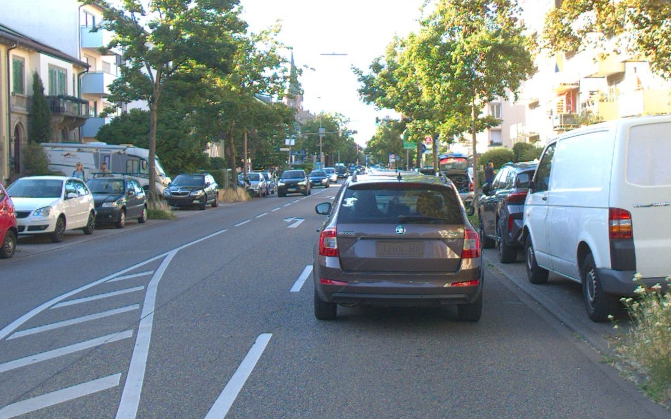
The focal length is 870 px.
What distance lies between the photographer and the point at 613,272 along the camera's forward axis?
321 inches

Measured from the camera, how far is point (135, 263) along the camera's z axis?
15.3 metres

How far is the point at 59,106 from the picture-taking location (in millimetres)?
48950

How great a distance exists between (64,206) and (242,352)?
1469cm

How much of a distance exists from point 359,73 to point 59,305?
47.1 metres

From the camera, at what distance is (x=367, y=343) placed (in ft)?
25.8

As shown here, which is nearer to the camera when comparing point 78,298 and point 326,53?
point 78,298

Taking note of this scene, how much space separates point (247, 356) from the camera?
7.32 meters

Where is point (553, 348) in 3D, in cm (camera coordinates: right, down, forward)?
(190, 116, 758)

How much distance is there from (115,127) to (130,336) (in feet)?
150

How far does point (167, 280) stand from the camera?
12.5 meters

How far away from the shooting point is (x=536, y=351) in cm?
750

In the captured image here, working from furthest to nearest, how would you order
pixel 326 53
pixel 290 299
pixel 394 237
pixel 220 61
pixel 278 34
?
1. pixel 326 53
2. pixel 278 34
3. pixel 220 61
4. pixel 290 299
5. pixel 394 237

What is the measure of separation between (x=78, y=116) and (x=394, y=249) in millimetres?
45840

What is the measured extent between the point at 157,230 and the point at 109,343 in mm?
16860

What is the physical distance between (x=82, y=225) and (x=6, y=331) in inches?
553

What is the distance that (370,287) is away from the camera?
26.5 ft

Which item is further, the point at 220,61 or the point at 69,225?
the point at 220,61

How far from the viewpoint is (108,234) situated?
23.2 meters

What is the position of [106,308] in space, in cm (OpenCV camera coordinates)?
(-255, 105, 1005)

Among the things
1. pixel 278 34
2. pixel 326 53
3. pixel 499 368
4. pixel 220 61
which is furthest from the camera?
pixel 326 53

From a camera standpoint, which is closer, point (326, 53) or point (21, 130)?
point (21, 130)

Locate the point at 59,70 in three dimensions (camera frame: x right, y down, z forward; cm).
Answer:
(-1579, -765, 5098)
